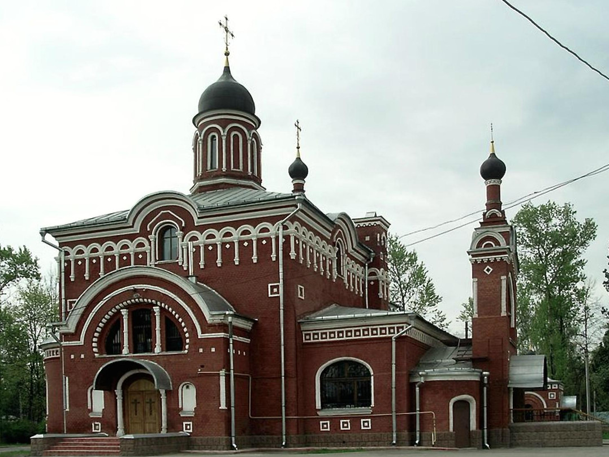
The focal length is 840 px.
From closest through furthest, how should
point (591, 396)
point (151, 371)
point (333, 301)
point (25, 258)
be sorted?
point (151, 371) < point (333, 301) < point (25, 258) < point (591, 396)

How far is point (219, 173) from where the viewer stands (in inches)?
1183

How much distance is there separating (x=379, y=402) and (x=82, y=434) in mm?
8733

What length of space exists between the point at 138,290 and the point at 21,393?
25.1 meters

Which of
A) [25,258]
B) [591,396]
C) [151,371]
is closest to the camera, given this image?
[151,371]

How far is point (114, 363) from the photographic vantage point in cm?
2395

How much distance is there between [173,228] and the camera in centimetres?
2689

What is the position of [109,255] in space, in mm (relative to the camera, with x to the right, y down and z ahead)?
(-6385, 882, 27455)

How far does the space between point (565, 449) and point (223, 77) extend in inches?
696

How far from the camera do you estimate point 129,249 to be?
27205 mm

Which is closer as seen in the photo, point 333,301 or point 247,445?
point 247,445

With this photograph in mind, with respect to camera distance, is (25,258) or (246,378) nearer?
(246,378)

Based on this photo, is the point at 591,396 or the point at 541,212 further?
the point at 591,396

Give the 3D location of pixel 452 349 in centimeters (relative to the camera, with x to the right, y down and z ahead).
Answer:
(486, 398, 2744)

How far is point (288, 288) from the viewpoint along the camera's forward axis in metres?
25.3

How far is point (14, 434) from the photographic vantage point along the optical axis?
36.1 m

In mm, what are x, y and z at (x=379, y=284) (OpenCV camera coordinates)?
(2922, 2203, 32749)

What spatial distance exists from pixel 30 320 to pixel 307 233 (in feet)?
73.8

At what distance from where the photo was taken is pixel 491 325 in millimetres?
26045

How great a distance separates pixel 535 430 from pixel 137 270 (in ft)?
41.7

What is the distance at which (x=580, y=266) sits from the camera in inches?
1641

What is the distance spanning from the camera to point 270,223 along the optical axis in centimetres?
2555

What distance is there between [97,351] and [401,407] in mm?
9249
